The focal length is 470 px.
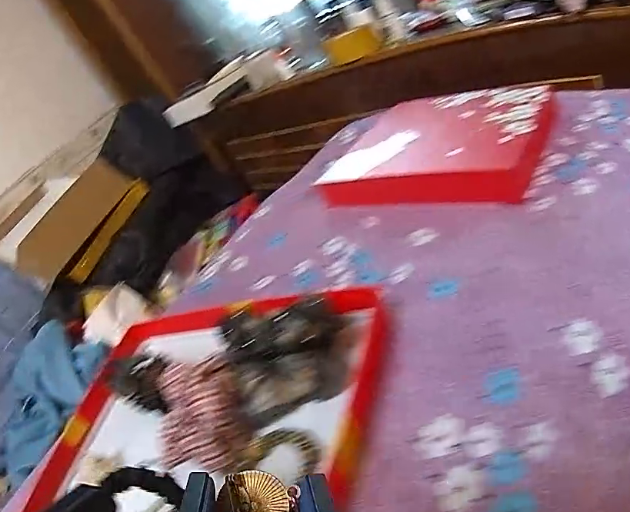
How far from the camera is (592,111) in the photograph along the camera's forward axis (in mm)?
490

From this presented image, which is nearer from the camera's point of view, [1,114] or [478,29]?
[478,29]

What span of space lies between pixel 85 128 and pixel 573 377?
5.855ft

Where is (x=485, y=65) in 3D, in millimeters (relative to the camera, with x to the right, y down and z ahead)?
(296, -340, 733)

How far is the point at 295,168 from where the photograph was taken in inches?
47.43

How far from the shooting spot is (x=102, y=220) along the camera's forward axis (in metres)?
1.125

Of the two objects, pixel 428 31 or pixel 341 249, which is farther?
pixel 428 31

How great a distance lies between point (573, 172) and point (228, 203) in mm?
1064

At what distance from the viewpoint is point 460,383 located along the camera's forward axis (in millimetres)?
271

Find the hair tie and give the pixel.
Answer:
(145, 480)

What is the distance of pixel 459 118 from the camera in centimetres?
52.9

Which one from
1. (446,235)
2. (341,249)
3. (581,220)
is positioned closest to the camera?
(581,220)

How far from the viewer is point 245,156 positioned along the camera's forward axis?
1.307m

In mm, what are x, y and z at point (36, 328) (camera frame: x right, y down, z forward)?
(-780, 174, 1154)

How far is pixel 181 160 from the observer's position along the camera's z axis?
138.4cm

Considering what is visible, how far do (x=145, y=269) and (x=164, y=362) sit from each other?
32.49 inches

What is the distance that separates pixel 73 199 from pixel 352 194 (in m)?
0.863

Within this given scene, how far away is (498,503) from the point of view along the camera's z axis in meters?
0.197
